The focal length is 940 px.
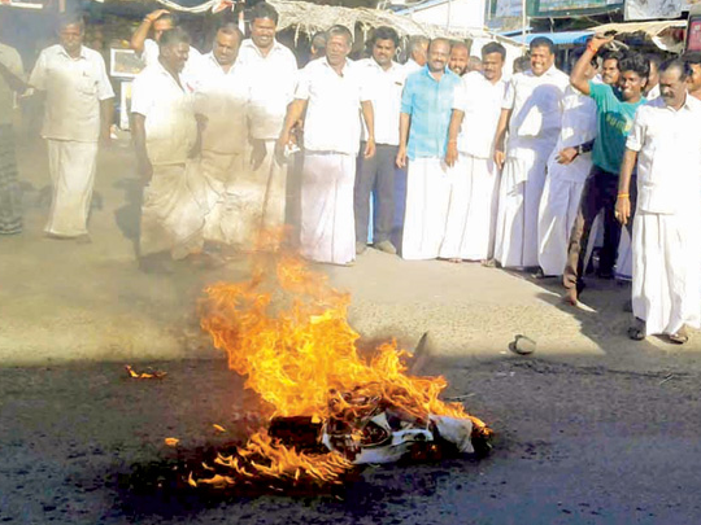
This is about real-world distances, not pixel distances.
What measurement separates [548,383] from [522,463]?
4.41ft

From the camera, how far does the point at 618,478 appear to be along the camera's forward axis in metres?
4.07

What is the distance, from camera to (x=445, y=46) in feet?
27.8

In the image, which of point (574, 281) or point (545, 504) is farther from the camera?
point (574, 281)

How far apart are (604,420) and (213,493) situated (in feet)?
7.04

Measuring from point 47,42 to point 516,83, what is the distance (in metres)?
4.76

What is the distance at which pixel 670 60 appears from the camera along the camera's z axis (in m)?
6.21

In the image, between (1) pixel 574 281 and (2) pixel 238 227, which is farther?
(2) pixel 238 227

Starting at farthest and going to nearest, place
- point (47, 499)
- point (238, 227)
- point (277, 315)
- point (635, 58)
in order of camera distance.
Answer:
point (238, 227) > point (635, 58) > point (277, 315) > point (47, 499)

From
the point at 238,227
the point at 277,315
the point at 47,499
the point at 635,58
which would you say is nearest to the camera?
the point at 47,499

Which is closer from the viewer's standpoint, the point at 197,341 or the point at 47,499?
the point at 47,499

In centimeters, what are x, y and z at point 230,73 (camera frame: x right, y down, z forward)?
(-102, -161, 802)

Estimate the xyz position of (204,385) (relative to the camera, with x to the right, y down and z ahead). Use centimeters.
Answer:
(-79, 67, 519)

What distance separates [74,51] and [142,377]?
4063 mm

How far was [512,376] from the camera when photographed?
5590 millimetres

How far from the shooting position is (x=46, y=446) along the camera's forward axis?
4278mm

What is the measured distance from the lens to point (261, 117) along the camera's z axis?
832 centimetres

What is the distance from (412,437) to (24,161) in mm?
9911

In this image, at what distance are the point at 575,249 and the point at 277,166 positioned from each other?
9.48ft

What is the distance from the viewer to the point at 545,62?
821 cm

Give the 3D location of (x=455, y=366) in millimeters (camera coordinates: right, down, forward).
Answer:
(641, 636, 5736)

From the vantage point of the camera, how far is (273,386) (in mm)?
4617

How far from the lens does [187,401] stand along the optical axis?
493 cm
